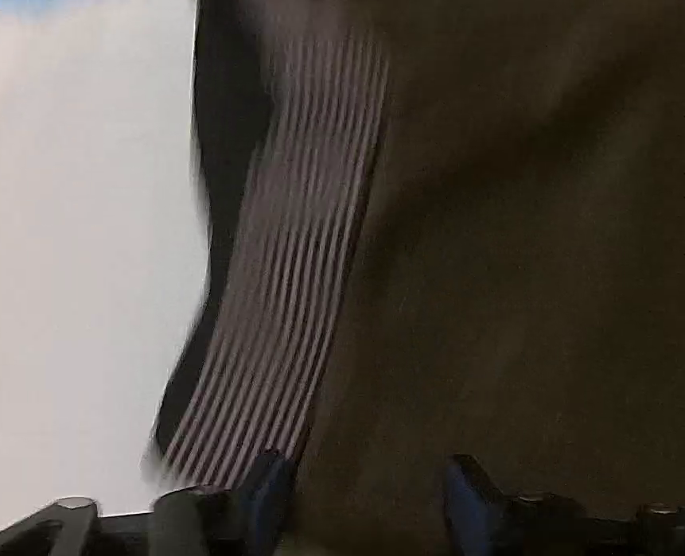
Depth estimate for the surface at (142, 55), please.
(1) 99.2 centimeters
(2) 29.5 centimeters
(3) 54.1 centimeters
2
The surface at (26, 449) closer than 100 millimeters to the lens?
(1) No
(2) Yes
1
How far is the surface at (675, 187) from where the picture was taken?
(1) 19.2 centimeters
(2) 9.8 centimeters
1
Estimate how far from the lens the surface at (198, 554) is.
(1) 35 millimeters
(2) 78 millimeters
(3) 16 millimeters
2
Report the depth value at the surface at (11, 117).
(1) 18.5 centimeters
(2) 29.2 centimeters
2
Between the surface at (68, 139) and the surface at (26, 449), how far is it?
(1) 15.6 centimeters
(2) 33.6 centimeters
1
